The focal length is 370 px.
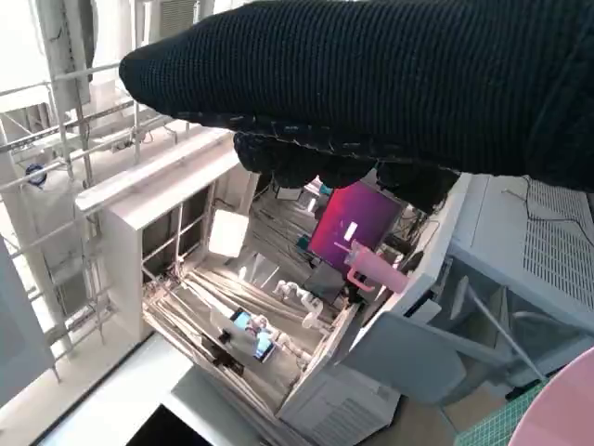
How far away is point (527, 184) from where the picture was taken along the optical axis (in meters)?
1.441

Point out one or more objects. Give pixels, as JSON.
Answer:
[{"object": "glove", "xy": [389, 84]}]
